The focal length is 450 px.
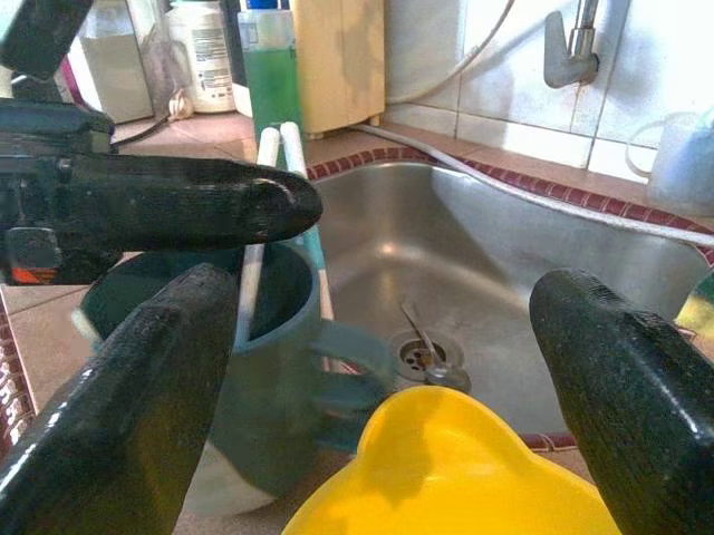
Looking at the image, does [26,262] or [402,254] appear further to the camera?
[402,254]

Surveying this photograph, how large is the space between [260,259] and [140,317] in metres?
0.091

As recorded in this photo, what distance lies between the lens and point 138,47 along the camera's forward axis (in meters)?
0.768

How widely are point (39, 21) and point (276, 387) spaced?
0.134 metres

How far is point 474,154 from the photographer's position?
572 millimetres

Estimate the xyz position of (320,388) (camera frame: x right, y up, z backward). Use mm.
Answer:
(-13, -45, -158)

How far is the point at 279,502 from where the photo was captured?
0.186 metres

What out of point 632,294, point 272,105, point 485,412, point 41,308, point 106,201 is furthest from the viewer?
point 272,105

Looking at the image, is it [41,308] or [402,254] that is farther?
[402,254]

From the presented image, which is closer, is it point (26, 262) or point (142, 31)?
point (26, 262)

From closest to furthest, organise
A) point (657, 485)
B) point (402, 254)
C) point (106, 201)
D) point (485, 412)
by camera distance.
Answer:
point (657, 485) < point (106, 201) < point (485, 412) < point (402, 254)

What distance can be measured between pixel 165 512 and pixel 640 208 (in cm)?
46.9

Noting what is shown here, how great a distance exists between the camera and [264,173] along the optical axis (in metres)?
0.140

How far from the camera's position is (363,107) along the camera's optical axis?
638 mm

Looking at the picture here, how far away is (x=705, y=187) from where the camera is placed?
0.384 meters

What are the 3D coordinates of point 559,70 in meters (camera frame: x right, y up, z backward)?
(0.195, 0.185, -0.432)

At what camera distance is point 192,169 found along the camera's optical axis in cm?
13.2

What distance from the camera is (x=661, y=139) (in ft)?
1.349

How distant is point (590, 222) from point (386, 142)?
0.295 meters

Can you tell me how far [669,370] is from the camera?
0.062 meters

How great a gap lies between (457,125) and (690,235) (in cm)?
33.9

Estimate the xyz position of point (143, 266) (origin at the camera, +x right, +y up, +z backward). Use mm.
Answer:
(-79, -2, -164)

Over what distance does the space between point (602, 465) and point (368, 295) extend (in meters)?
0.515
